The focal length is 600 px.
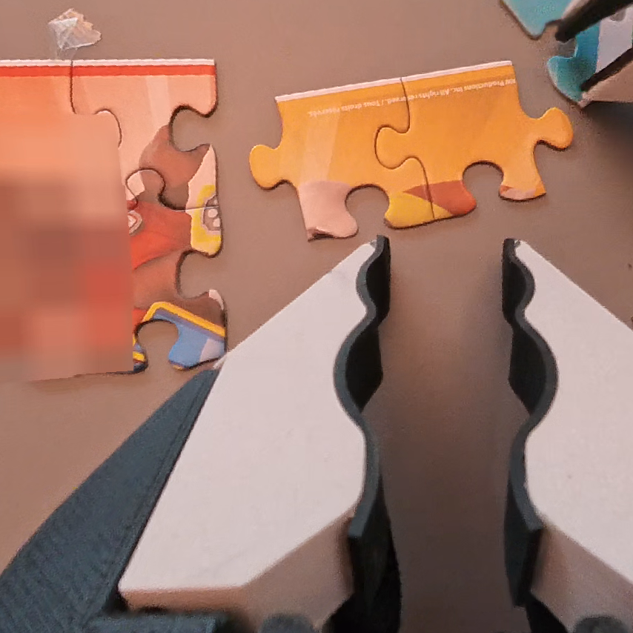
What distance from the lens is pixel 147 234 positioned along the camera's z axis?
160mm

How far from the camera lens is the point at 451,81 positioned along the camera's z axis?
15.9 centimetres

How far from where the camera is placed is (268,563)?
68 millimetres

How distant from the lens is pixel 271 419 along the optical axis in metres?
0.088

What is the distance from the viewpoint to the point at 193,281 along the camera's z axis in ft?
0.521

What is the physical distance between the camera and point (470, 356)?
15.0 centimetres

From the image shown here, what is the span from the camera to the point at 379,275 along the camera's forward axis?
127mm

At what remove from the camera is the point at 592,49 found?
0.512ft
